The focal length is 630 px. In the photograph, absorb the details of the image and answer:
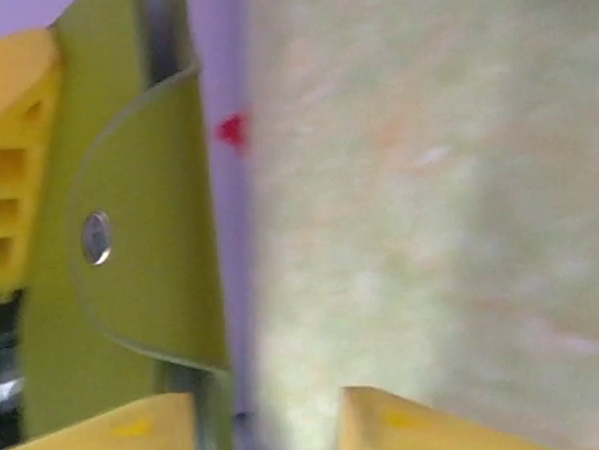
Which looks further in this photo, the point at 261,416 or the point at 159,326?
the point at 261,416

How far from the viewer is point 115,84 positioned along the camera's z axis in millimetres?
118

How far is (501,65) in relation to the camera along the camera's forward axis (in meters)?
0.292

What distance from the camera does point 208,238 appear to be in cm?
10.6

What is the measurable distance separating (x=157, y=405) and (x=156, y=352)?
0.024 metres

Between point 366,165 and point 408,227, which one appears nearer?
point 408,227

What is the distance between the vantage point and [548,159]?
271mm

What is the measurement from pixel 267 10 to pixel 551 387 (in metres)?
0.398

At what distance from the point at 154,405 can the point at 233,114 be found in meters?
0.630

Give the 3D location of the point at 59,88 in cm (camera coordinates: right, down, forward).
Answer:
(-5.4, -3.1, 13.6)

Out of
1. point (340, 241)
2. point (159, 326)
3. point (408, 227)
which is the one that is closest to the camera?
point (159, 326)

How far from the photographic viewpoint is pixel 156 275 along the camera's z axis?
0.109 meters

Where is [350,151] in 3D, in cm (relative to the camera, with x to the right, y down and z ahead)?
(3.4, -5.0, 42.7)

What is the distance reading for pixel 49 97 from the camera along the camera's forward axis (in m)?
0.135

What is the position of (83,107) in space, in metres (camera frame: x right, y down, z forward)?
(-0.046, -0.025, 0.129)

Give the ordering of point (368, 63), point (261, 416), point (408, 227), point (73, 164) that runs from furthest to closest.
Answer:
point (261, 416)
point (368, 63)
point (408, 227)
point (73, 164)

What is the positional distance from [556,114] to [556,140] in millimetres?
11

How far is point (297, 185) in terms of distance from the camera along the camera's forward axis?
515 mm

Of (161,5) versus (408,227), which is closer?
(161,5)

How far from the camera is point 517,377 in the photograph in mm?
299

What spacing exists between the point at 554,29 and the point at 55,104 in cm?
21.0

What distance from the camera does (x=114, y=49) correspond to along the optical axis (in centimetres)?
11.6

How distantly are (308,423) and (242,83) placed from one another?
370 millimetres
